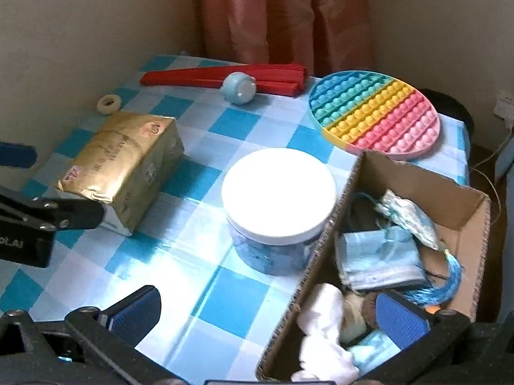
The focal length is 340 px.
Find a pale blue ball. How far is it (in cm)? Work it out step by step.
Location: (238, 86)
Opposite edges: (223, 81), (254, 97)
Apparent size = sqrt((254 - 223)^2 + (97 - 81)^2) = 35 px
True size ≈ 4.8 cm
Depth = focal length * true size / apparent size = 340 * 4.8 / 35 = 46.6 cm
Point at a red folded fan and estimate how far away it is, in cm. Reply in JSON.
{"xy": [200, 78], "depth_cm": 48.6}
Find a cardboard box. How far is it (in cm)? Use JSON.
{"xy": [467, 219], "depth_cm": 30.1}
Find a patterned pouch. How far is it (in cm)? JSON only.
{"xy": [405, 214], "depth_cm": 29.0}
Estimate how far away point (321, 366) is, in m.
0.202
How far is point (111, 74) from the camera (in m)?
0.480
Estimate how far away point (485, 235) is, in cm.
24.3
